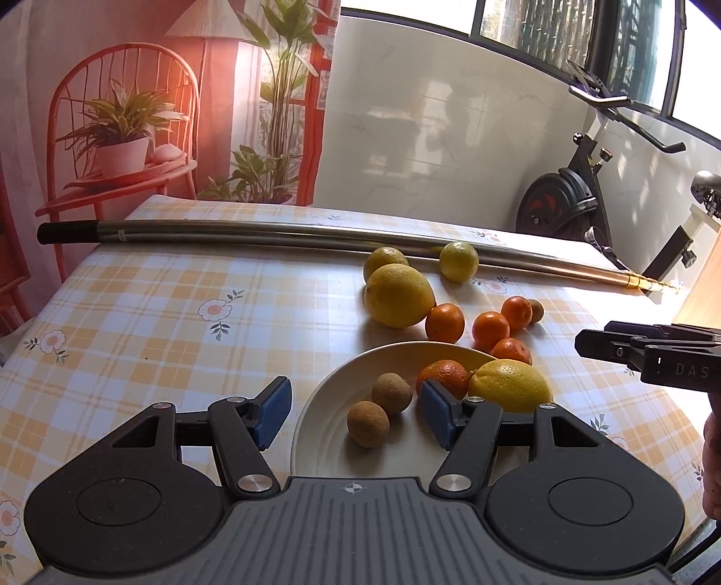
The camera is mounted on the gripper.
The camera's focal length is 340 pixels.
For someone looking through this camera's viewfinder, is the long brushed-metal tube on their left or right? left
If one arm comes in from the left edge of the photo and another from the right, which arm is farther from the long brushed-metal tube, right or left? right
